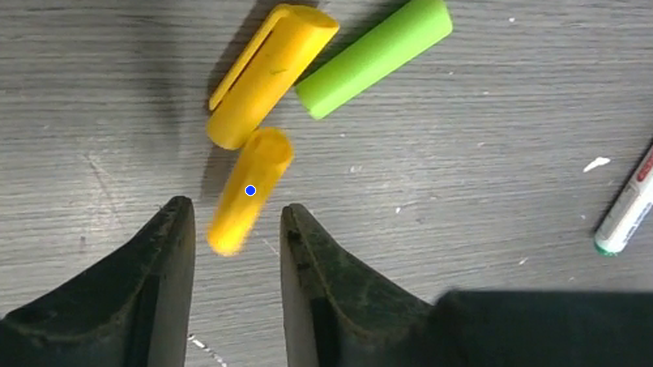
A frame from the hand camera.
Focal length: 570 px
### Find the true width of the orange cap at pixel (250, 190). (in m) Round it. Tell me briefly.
Around 0.01 metres, I'd say.

